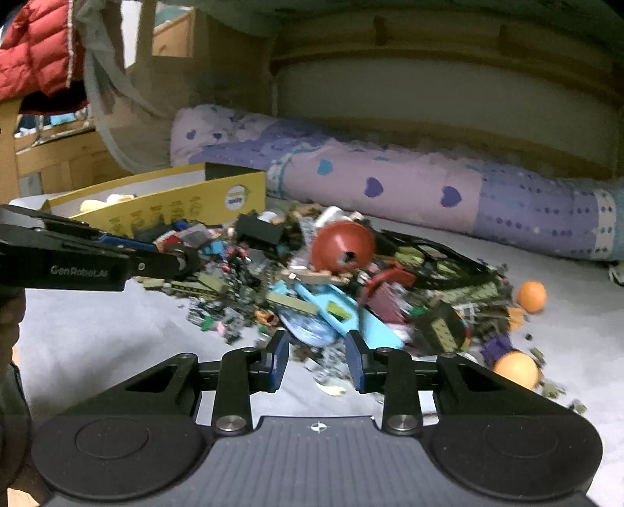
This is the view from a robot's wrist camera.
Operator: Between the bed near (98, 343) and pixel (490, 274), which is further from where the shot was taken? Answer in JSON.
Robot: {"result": "pixel (490, 274)"}
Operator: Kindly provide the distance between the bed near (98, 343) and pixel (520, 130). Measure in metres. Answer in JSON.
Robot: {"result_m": 1.623}
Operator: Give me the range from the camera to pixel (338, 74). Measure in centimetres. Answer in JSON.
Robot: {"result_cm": 133.1}
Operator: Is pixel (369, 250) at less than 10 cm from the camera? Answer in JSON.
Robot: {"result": false}
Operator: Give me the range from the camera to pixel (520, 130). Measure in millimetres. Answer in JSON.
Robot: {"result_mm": 1042}
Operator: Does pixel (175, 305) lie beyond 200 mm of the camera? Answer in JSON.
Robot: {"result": true}
